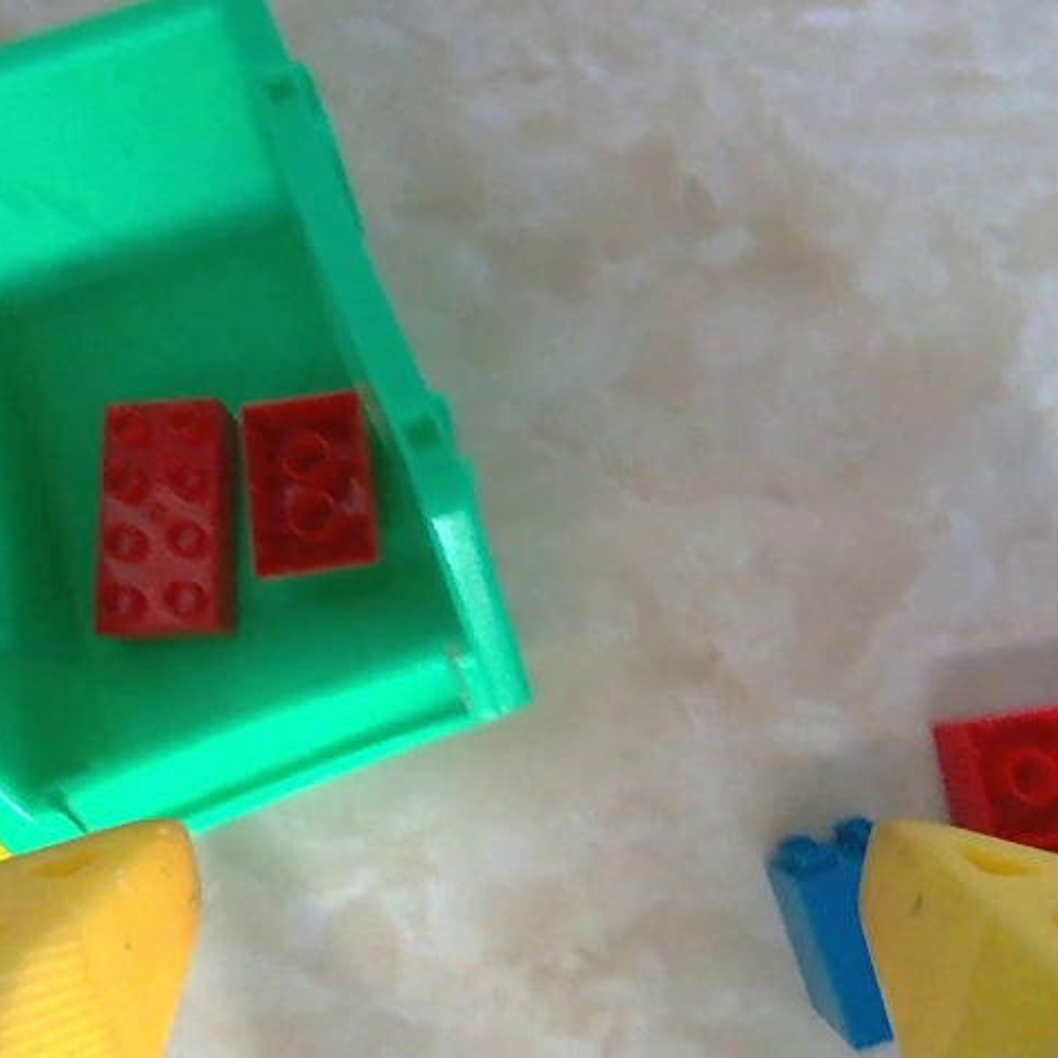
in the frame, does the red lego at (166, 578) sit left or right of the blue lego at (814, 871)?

left

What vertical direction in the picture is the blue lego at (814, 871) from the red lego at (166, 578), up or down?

down

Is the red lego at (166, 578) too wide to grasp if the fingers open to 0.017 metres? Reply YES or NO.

YES

